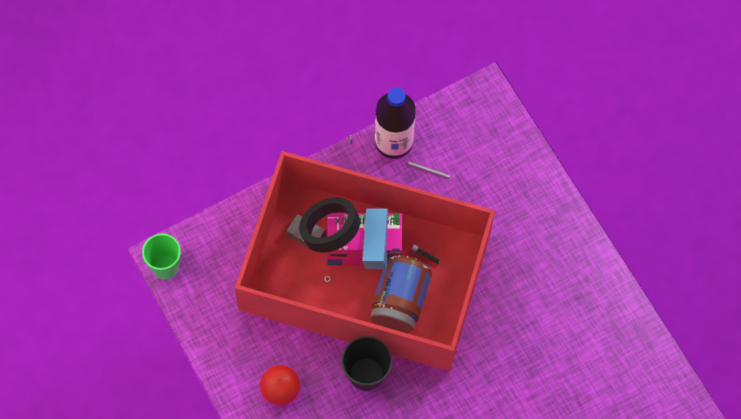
> How far does the jar at column 401, row 293 lie from the point of view of this shot?
(a) 153cm
(b) 321cm
b
> What's the as-the-crow-flies distance from the bolt at column 423, row 253 to the jar at column 401, row 293?
(a) 107cm
(b) 52cm
(c) 26cm
(d) 13cm
d
> What's the camera's distance to the bolt at column 423, row 253?
(a) 932cm
(b) 331cm
(c) 1565cm
(d) 555cm
b
> The block at column 376, row 238 — depth?
(a) 323cm
(b) 190cm
a
> Distance of the spot at column 377, row 87 from the lens?
(a) 421cm
(b) 847cm
a
> What depth does the camera see the spot at column 376, row 340 at?
(a) 154cm
(b) 318cm
b
